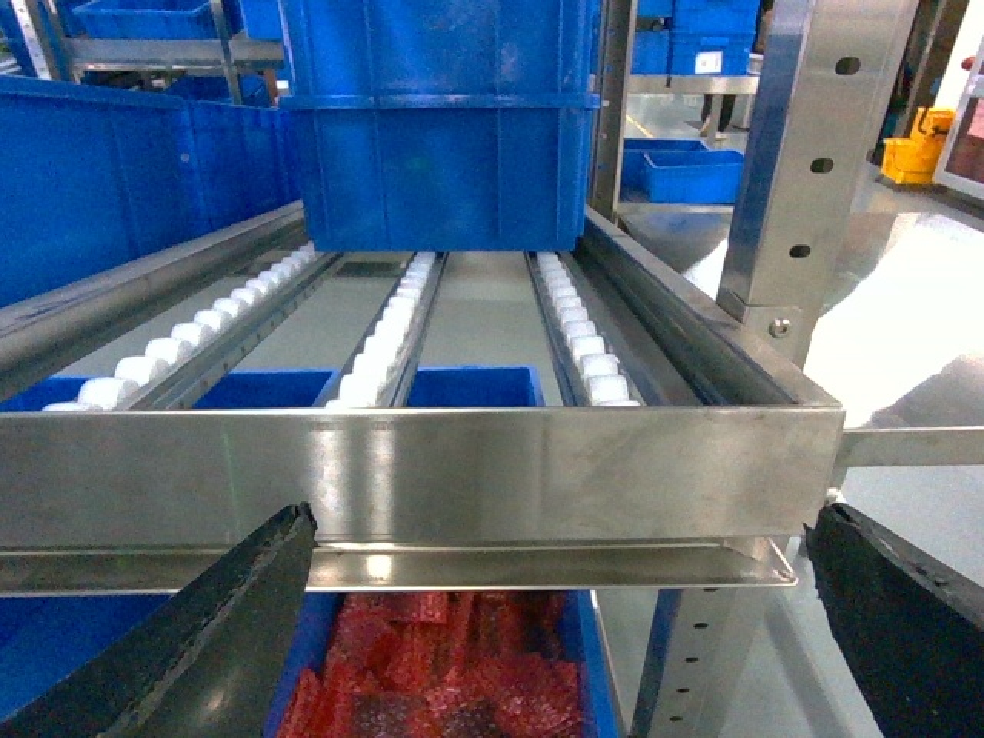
**Question:** how much further forward from the jaw tips to the perforated post @ (792, 168)
Use cm. Digits only.
**Answer:** 28

**Question:** Is the perforated post @ (792, 168) on the left or right of the gripper as seen in the photo?
**Answer:** right

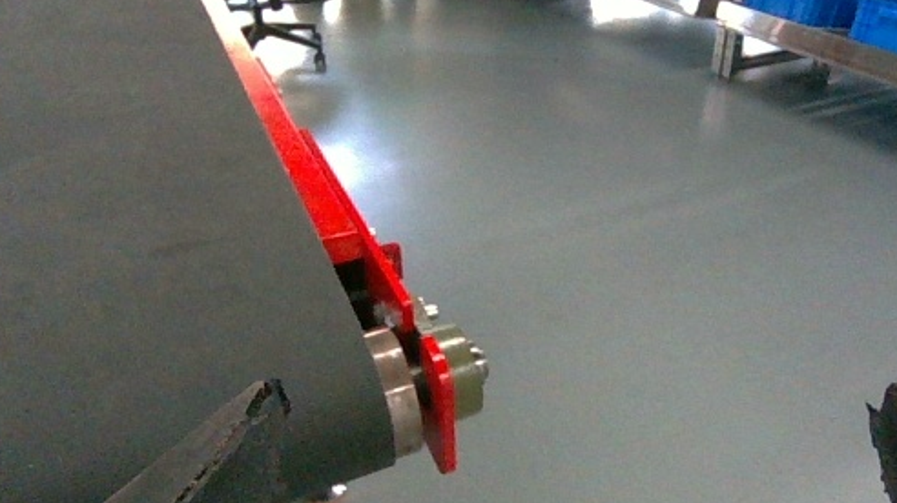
**Question:** how much further forward from the jaw tips to the end roller @ (394, 394)
Use cm. Digits only.
**Answer:** 26

**Question:** Is the end roller @ (394, 394) on the left or right of the gripper as seen in the photo?
**Answer:** left

